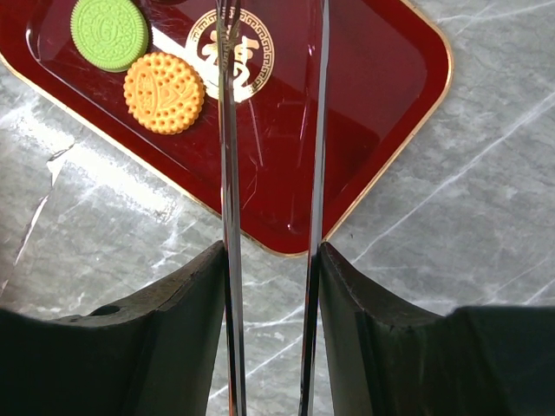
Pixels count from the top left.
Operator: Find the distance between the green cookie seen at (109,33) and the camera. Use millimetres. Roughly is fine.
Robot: 201 mm
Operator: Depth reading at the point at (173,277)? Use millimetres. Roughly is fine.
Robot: 101 mm
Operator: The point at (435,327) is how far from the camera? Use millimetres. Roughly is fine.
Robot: 39 mm
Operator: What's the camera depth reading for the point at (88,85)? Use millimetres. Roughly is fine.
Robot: 215 mm
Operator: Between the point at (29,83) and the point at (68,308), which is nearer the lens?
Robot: The point at (29,83)
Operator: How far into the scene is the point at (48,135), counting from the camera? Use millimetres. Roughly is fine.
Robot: 228 mm
